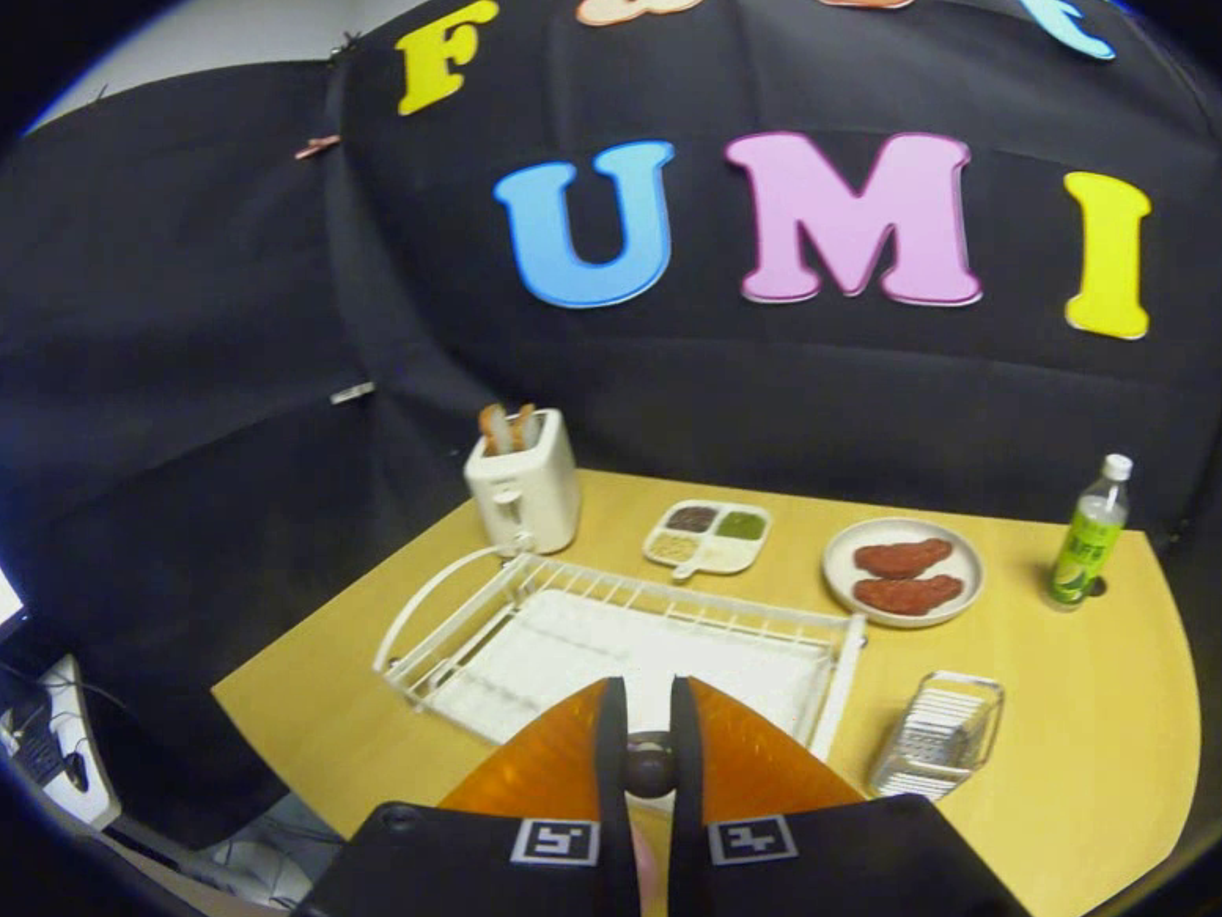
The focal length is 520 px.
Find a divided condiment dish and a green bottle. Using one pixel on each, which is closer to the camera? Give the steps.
Divided condiment dish: pixel (708, 535), depth ≈ 70.7 cm
Green bottle: pixel (1090, 532), depth ≈ 38.6 cm
Comparison: 38.6 < 70.7
Closer: green bottle
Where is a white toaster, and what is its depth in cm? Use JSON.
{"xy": [524, 491], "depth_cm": 65.4}
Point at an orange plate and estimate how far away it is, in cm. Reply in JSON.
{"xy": [532, 774], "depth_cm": 8.6}
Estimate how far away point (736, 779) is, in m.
0.09
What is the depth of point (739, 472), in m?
0.90
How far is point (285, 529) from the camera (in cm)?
88.2
